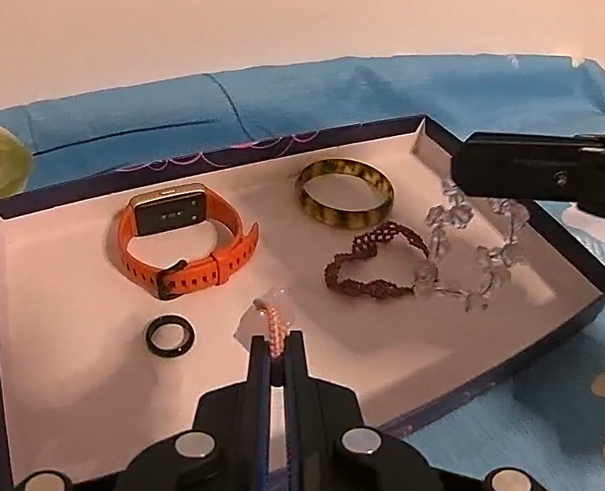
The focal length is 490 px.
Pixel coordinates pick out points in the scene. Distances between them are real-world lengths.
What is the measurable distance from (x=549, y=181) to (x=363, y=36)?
0.28 metres

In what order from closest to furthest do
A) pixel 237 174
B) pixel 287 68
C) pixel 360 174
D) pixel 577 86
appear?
1. pixel 237 174
2. pixel 360 174
3. pixel 287 68
4. pixel 577 86

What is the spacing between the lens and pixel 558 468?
0.17 metres

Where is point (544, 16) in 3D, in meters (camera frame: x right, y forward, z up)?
(0.271, 0.443, 0.248)

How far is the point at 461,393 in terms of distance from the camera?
177 millimetres

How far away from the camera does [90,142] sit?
0.30 meters

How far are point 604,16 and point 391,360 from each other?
22.18 inches

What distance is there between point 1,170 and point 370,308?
0.26 m

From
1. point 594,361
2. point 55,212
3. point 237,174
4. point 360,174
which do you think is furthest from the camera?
point 360,174

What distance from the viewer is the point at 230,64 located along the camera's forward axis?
1.109ft

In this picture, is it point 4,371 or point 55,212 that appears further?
point 55,212

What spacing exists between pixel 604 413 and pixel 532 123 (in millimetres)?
313

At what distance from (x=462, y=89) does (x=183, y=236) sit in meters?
0.30

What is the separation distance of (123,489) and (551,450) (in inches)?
7.42

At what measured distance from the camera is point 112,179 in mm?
254

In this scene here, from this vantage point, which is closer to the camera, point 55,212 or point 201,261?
point 201,261

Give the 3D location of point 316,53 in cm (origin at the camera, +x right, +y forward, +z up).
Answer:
(1.3, 36.2, 15.2)

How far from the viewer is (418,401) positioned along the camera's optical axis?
0.20 meters

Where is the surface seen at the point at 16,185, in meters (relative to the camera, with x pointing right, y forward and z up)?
(-0.197, 0.291, 0.040)

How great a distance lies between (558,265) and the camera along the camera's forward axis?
0.839 ft

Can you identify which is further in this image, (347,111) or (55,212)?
(347,111)

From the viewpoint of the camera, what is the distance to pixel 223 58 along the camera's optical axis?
33.2 cm

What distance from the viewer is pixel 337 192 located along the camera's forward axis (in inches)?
11.90
